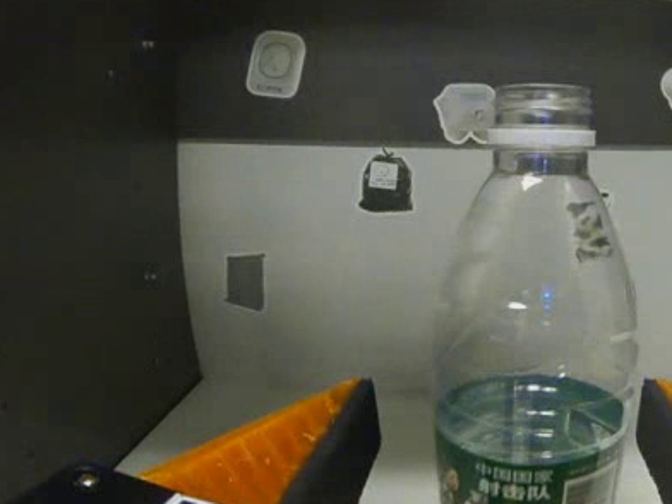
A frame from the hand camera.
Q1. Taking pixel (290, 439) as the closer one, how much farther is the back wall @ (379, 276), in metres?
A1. by 0.240 meters

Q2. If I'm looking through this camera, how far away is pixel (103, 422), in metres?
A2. I'd estimate 0.289 meters.

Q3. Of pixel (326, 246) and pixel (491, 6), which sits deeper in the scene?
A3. It's pixel (326, 246).

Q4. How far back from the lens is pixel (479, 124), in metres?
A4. Roughly 0.338 meters from the viewpoint.

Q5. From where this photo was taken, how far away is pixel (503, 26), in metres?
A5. Depth: 0.318 meters.

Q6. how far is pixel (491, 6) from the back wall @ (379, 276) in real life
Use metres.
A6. About 0.222 meters apart.

